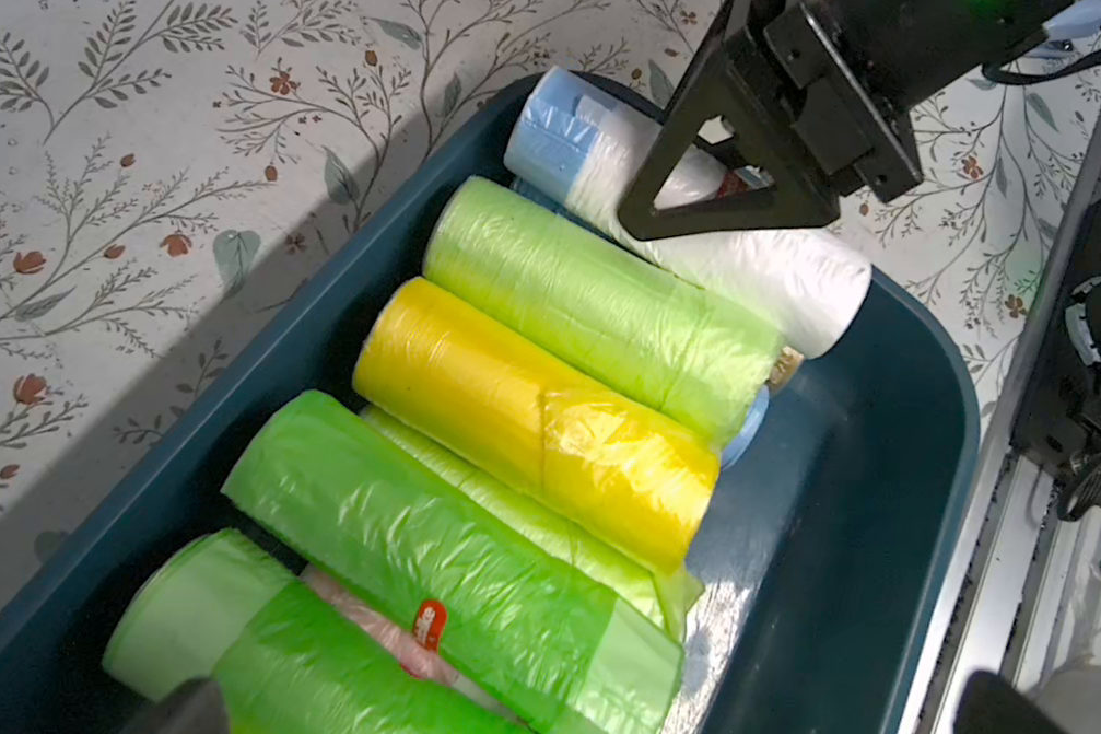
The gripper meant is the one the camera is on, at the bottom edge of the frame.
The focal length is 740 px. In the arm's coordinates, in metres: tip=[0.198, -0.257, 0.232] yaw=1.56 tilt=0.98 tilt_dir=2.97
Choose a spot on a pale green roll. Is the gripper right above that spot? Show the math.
Pale green roll: at (590, 300)
Spot straight below the gripper: (469, 709)
Gap right in the image: about 0.033 m
Gap up in the image: about 0.123 m
Image right, in the arm's axes = (cos(yaw), sin(yaw)) = (cos(1.56), sin(1.56)) = (0.011, 1.000)
Image up, in the arm's axes = (-sin(yaw), cos(yaw)) = (-1.000, 0.011)
Move = gap right * image right + gap up * image up = 0.033 * (0.011, 1.000) + 0.123 * (-1.000, 0.011) = (-0.123, 0.034) m
Goal = tip + move = (0.198, -0.257) + (-0.123, 0.034) = (0.075, -0.223) m
Length of the move = sqrt((-0.123)^2 + 0.034^2) = 0.128 m
Lined up (within 0.02 m)? 0.128 >= 0.02, so no
